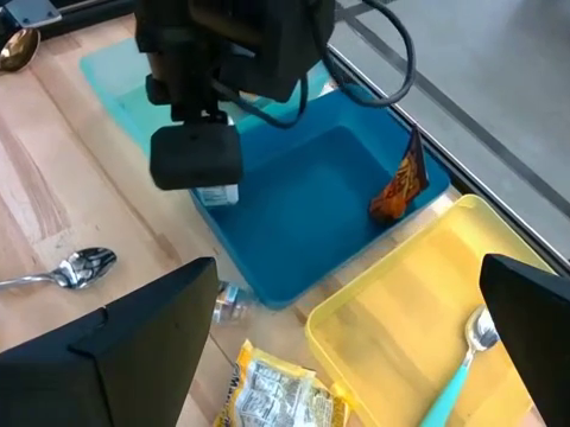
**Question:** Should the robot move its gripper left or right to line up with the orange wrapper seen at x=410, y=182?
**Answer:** right

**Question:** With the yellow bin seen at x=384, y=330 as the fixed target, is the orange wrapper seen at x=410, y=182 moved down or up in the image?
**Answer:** down

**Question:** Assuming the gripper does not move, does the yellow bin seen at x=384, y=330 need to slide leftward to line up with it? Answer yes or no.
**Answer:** Yes.

